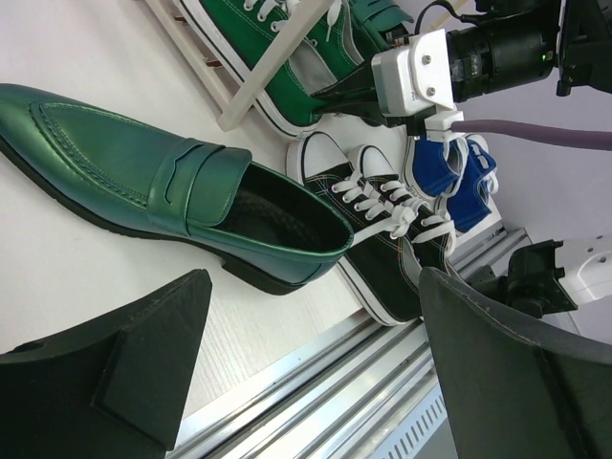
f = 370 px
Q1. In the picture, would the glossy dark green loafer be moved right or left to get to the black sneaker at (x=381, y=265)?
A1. right

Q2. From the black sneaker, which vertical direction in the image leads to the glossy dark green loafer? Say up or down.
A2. up

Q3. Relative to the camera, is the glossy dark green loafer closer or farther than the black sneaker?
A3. closer

